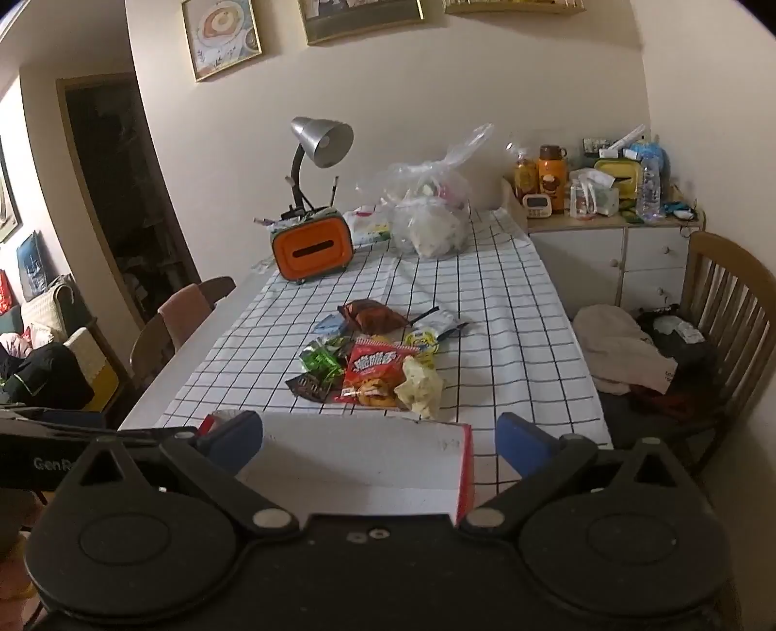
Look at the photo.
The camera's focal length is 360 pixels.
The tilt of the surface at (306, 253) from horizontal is 86°.
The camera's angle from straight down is 59°.
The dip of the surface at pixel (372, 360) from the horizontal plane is 13°.
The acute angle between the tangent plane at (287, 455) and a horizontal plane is 85°.
